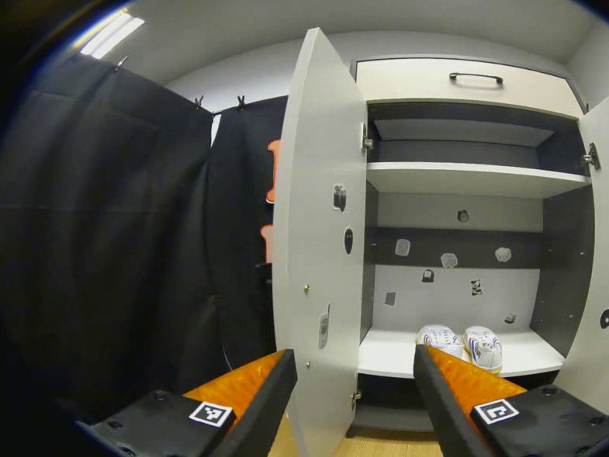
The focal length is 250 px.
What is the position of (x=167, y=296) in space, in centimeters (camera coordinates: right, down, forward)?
(-48.8, 25.5, 74.4)

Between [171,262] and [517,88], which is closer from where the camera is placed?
[517,88]

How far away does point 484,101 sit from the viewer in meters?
0.32

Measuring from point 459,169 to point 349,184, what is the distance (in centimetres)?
22.4

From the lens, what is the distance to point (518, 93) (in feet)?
0.92

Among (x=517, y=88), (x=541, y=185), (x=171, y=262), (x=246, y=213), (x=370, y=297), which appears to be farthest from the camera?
(x=246, y=213)

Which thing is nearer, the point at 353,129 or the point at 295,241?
the point at 295,241

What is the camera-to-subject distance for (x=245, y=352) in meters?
0.90

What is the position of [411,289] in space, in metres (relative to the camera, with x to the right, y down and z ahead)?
(0.286, 0.188, 0.609)

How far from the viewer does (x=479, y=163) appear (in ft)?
1.77

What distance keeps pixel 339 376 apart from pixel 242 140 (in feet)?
3.38

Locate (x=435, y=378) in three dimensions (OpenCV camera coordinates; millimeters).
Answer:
(59, 83, 86)

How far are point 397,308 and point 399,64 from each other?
709mm

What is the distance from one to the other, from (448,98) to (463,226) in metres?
0.38

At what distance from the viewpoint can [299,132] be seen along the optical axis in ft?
0.67

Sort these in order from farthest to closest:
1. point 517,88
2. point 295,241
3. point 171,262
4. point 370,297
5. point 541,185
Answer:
point 171,262 > point 370,297 > point 541,185 > point 517,88 > point 295,241

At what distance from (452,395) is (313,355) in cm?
18.8

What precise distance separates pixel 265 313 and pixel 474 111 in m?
1.02

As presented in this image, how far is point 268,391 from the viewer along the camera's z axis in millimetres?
93

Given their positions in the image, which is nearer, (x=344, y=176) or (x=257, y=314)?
(x=344, y=176)

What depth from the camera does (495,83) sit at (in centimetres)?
30.3

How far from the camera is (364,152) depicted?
1.321 ft

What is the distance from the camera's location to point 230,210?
975 mm
